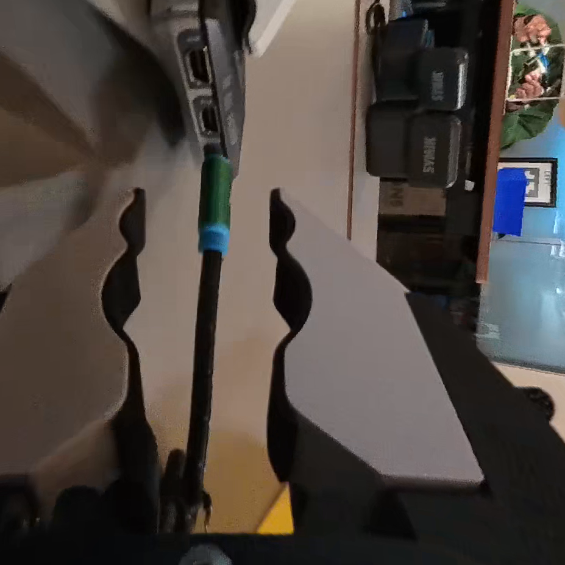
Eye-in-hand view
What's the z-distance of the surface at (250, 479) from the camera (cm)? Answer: Approx. 31.4 centimetres
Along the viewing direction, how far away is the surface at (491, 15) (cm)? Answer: Approx. 152.7 centimetres
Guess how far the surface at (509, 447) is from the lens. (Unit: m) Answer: Approx. 0.075 metres
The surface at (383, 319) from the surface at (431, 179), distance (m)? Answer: Approx. 0.459 metres
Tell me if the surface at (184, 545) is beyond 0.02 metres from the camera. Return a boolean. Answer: True
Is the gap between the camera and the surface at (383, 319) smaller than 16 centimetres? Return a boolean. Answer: True
